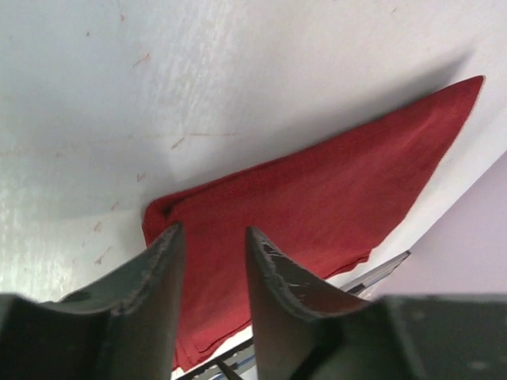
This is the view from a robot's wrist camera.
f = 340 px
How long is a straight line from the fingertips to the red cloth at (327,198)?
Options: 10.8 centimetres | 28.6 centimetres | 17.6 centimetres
10.8 centimetres
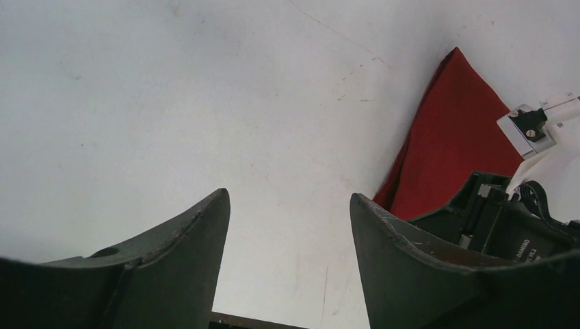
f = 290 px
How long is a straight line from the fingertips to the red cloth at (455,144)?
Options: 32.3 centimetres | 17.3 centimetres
32.3 centimetres
